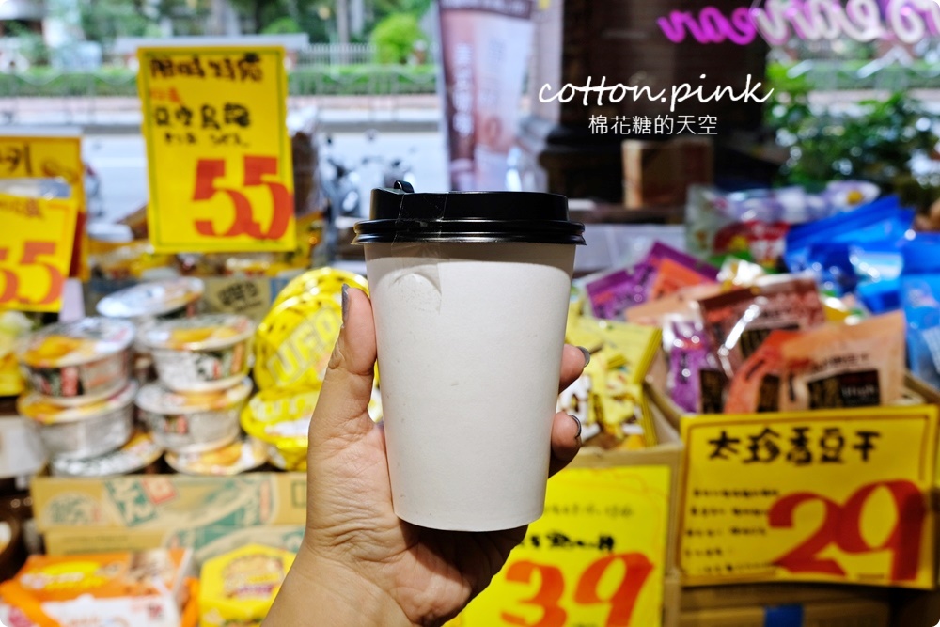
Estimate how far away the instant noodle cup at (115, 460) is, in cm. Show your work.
Endpoints: (54, 474), (152, 440)
Real size ≈ 14.4 cm
Size in pixels = √((152 − 54)² + (474 − 440)²) = 104 px
Focal length ≈ 700 px
Distance = focal length × real size ÷ size in pixels = 700 × 14.4 ÷ 104 = 96.9 cm
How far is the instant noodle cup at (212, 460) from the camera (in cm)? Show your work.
Endpoints: (169, 466), (265, 450)
Real size ≈ 13.7 cm
Size in pixels = √((265 − 169)² + (466 − 450)²) = 97 px
Distance = focal length × real size ÷ size in pixels = 700 × 13.7 ÷ 97 = 98.9 cm
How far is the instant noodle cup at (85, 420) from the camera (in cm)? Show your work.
Endpoints: (17, 405), (137, 393)
Real size ≈ 16.4 cm
Size in pixels = √((137 − 17)² + (405 − 393)²) = 121 px
Distance = focal length × real size ÷ size in pixels = 700 × 16.4 ÷ 121 = 94.9 cm
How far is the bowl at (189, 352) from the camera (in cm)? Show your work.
Endpoints: (139, 339), (254, 332)
Real size ≈ 15.4 cm
Size in pixels = √((254 − 139)² + (339 − 332)²) = 115 px
Distance = focal length × real size ÷ size in pixels = 700 × 15.4 ÷ 115 = 93.7 cm
